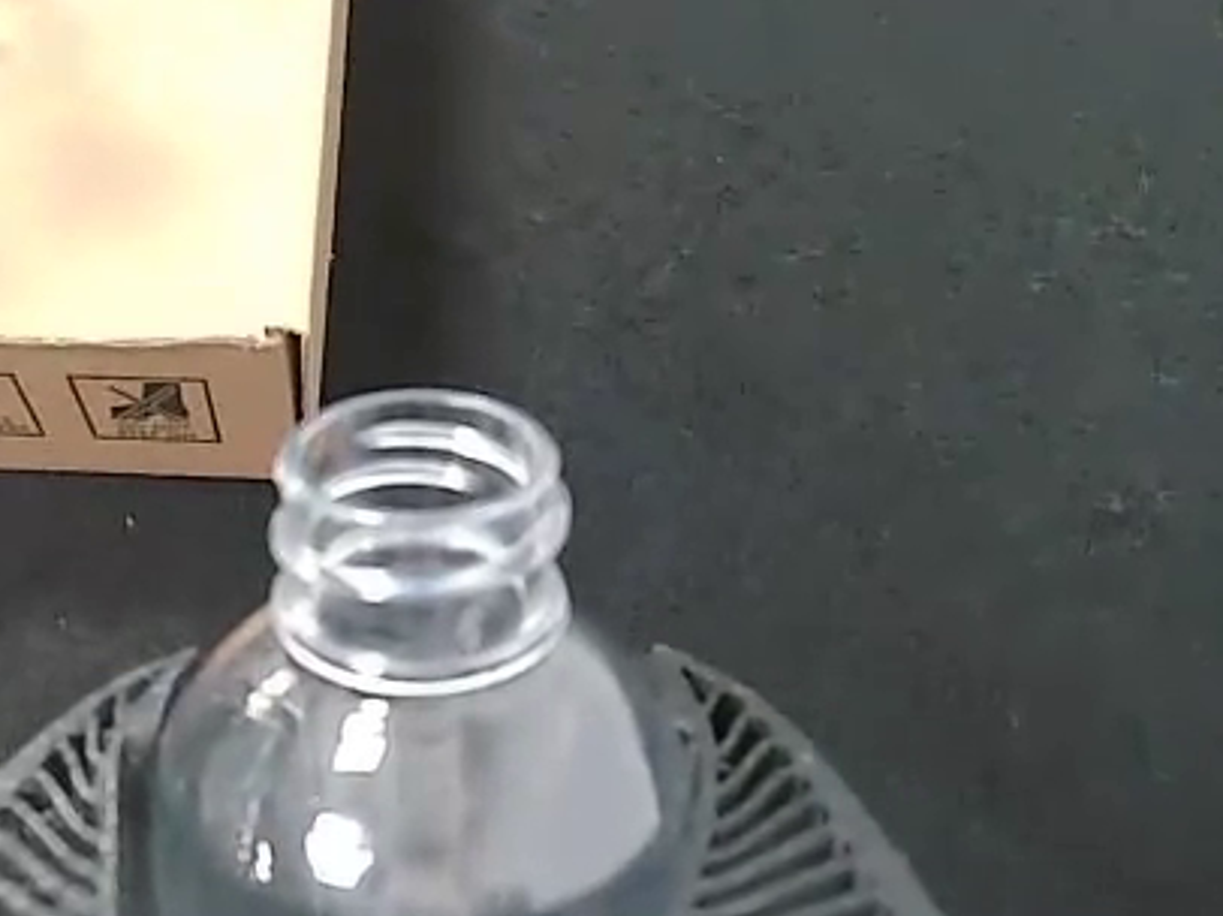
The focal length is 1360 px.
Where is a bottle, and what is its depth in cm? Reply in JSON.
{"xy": [423, 796], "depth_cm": 10.4}
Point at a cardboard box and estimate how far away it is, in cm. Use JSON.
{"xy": [97, 227], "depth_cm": 28.3}
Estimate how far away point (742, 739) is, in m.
0.114
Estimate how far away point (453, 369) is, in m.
0.269
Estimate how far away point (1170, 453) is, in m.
0.261
